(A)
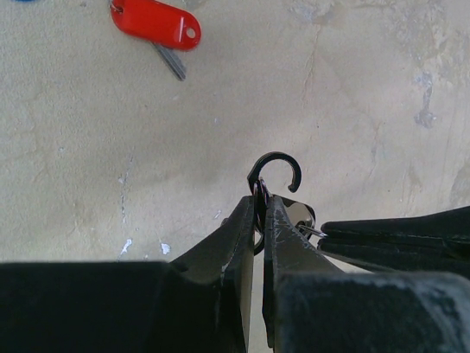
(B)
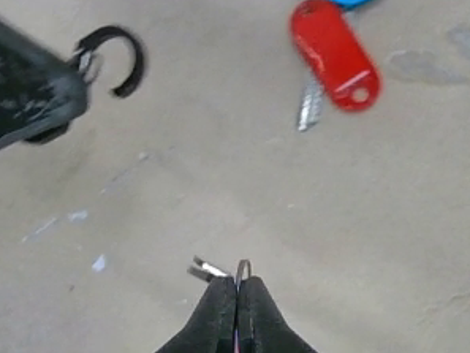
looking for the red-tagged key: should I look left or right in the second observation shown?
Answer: right
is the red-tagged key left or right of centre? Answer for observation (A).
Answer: left
